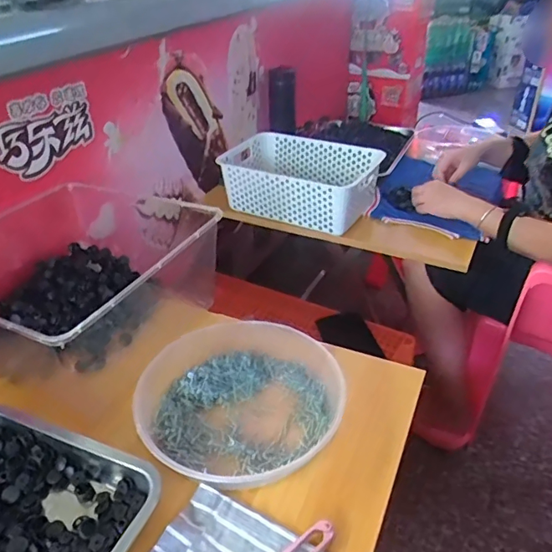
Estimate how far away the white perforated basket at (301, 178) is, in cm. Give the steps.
Endpoints: (216, 163), (375, 190)
Physical size ≈ 34.6 cm
Size in the image = √((375 − 216)² + (190 − 163)²) = 161 px
Focal length ≈ 500 px
Depth = focal length × physical size ÷ size in the image = 500 × 34.6 ÷ 161 = 107.5 cm
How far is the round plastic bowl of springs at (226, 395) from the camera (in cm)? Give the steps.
Endpoints: (131, 404), (346, 404)
Physical size ≈ 24.3 cm
Size in the image = 346 − 131 = 215 px
Depth = focal length × physical size ÷ size in the image = 500 × 24.3 ÷ 215 = 56.5 cm
